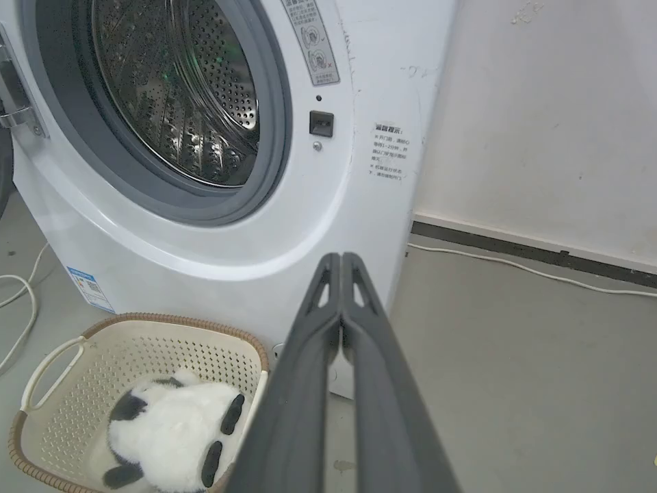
Work out how far the spot at pixel (221, 470) is from the camera's viewpoint.
(A) 88 cm (B) 41 cm (C) 191 cm (D) 19 cm
(B)
Which is further into the scene, the spot at pixel (30, 70) or the spot at pixel (39, 330)?
(A) the spot at pixel (30, 70) (B) the spot at pixel (39, 330)
(B)
What's the range from the camera to the spot at pixel (385, 127)?
(A) 27 cm (B) 14 cm
(A)
